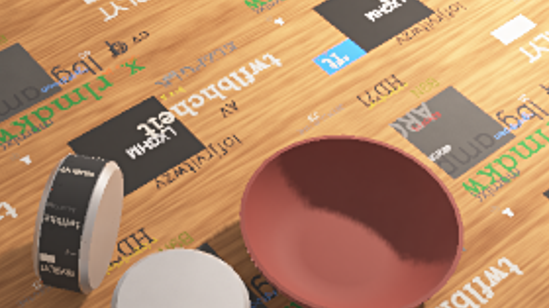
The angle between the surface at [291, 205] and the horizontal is 32 degrees.
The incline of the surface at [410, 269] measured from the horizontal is 32 degrees.
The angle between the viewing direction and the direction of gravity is 40 degrees.
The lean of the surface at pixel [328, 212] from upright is 88 degrees.
